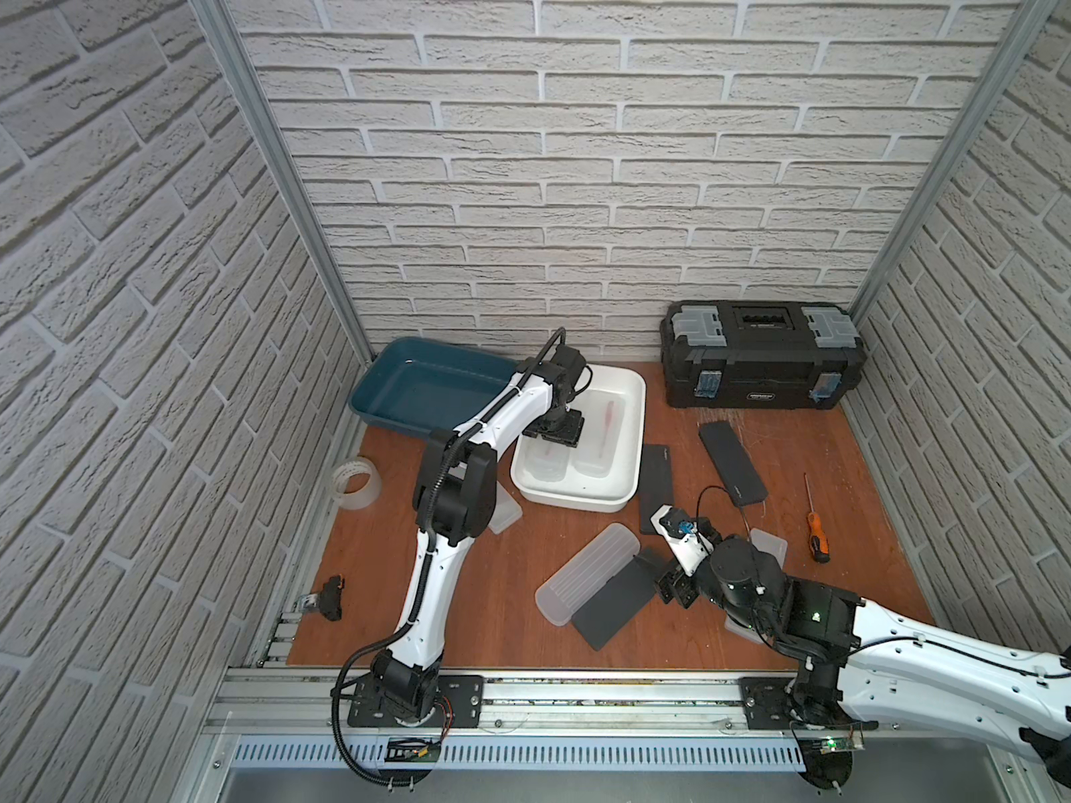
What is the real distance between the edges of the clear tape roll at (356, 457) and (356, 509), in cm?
10.6
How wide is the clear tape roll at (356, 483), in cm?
11.9
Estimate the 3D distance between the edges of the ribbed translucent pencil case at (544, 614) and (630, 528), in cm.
22.0
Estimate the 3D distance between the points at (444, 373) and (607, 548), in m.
0.590
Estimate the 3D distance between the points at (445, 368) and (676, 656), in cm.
81.3
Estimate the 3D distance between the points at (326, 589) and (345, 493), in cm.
20.4
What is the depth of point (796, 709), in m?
0.733
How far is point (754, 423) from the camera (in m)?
1.111
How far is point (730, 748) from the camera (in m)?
0.726
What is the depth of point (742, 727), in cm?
74.8
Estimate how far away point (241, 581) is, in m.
0.810
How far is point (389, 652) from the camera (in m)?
0.656
